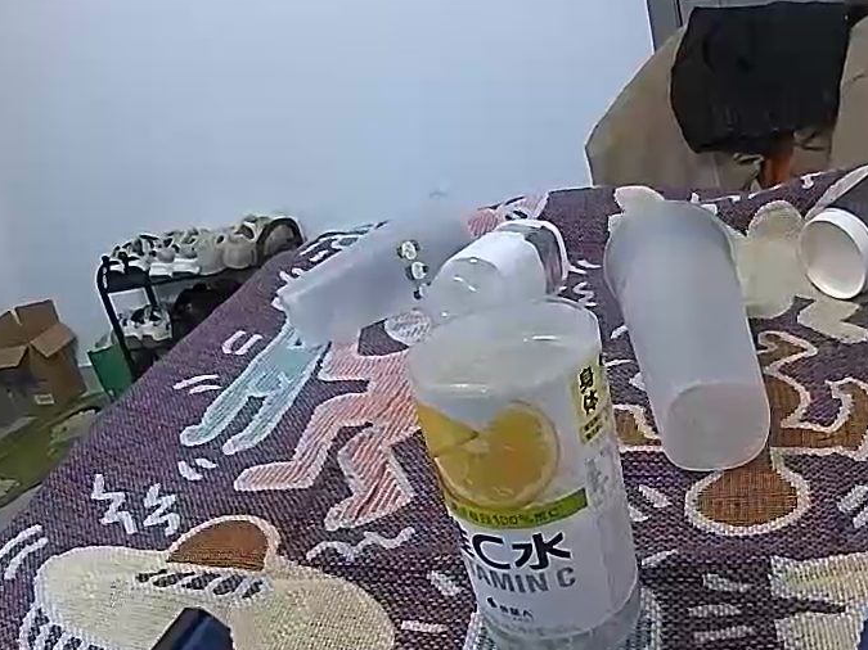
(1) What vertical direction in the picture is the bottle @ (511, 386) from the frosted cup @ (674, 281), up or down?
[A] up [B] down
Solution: B
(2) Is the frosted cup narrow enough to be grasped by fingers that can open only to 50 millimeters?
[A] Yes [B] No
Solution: B
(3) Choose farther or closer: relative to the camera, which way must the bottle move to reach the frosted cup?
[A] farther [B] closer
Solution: A
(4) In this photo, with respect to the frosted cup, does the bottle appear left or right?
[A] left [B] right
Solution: A
